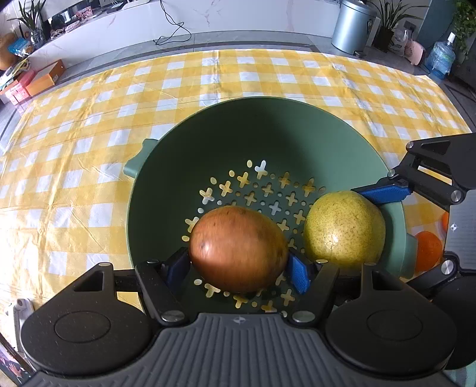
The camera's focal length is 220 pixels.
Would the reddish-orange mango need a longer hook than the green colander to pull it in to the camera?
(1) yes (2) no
(2) no
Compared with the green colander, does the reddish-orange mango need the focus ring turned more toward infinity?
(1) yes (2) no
(2) no
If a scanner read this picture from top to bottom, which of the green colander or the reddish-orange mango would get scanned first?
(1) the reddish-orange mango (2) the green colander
(2) the green colander
